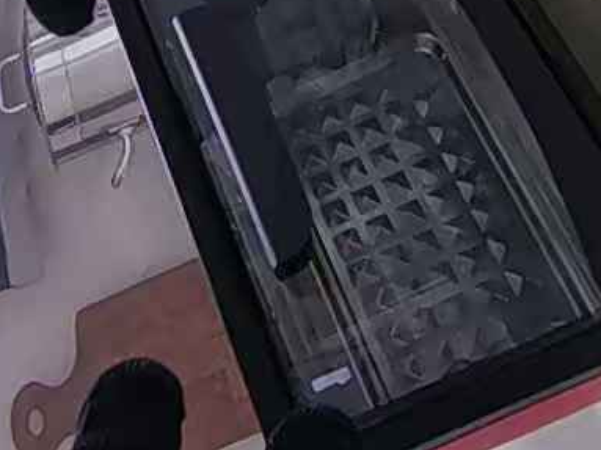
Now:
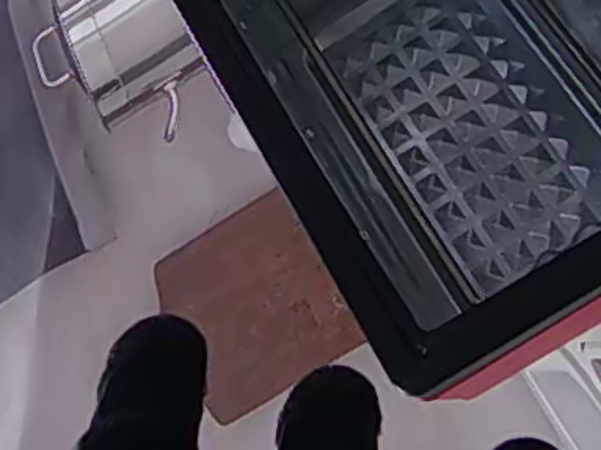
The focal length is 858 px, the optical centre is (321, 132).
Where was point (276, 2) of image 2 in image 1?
[229, 65]
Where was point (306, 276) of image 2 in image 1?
[228, 346]
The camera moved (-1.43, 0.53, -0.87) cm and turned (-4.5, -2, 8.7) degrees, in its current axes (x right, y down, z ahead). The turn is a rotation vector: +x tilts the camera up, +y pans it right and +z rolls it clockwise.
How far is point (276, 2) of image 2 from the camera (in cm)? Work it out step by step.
Same point in image 1: (229, 65)
Lens distortion: small
Without the rotation = (229, 65) rotated by (4.5, 2, -8.7) degrees = (244, 10)
Parallax in x = 244 - 276 = -32 px
Pixels from centre = 244 - 321 = -77 px
Depth = (focal length · move right - pixels from centre · move ahead) / parallax = (858 · (-1.43) - (-77) · (-0.87)) / (-32) = (-1226.94 - 66.99) / (-32) = -1293.93 / (-32) = 40.4 cm
